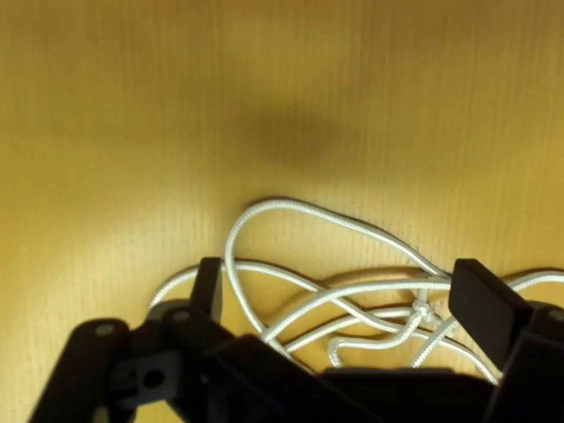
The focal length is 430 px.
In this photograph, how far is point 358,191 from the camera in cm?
28.4

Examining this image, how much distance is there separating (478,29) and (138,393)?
0.27 metres

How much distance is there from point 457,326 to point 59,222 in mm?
279

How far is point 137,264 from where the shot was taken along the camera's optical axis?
0.927 ft

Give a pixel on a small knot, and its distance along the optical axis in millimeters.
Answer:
[420, 308], 294 millimeters

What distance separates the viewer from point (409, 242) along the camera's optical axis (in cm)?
29.3

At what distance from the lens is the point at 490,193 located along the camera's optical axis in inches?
11.43

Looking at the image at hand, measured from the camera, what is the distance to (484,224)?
294 mm

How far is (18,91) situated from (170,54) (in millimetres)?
96

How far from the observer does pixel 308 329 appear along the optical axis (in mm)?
301

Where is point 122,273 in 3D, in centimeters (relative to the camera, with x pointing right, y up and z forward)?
(-10.7, -4.2, 28.3)

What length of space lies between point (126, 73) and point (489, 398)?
248 millimetres

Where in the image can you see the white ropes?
(366,286)

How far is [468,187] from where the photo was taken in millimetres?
288

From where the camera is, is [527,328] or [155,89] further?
[155,89]

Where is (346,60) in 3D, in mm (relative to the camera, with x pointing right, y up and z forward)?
(39, 92, 266)

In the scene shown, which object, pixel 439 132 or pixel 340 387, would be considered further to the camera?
pixel 439 132

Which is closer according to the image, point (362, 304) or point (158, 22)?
point (158, 22)

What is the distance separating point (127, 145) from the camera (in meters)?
0.27
